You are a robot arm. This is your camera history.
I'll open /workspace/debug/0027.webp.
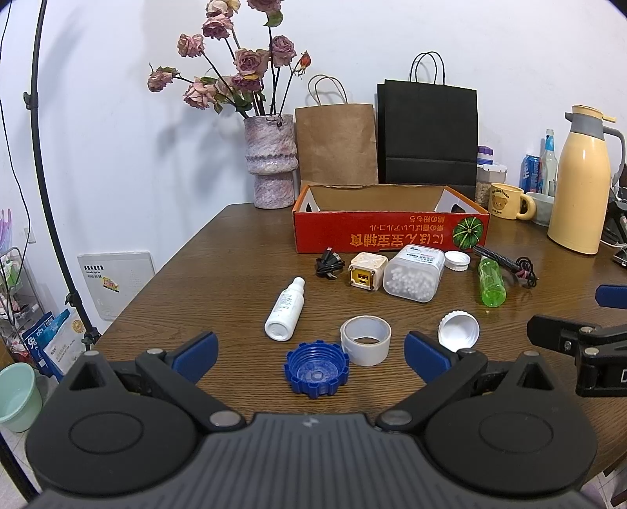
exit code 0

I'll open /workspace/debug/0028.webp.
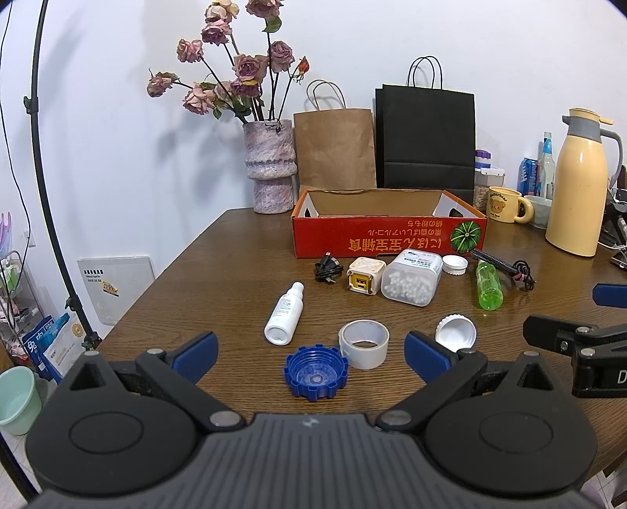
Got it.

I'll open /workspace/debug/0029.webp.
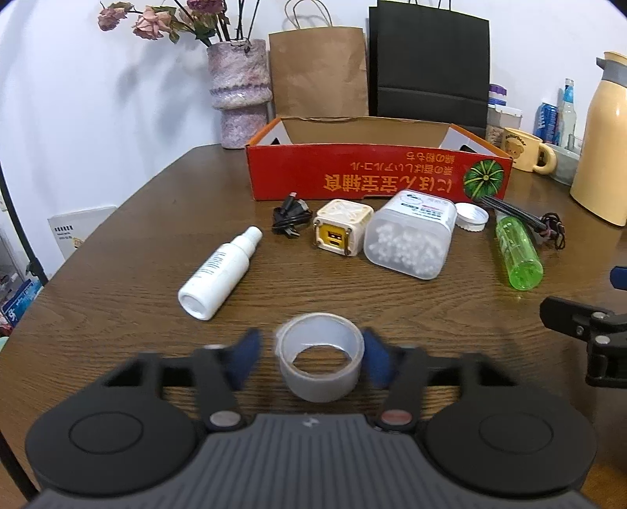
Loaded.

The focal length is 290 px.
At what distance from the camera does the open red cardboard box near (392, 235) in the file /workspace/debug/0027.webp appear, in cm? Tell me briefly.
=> That's 45.3 cm.
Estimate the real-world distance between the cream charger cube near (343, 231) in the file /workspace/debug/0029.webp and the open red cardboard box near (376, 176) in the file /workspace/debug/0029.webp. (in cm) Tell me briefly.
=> 12.1 cm
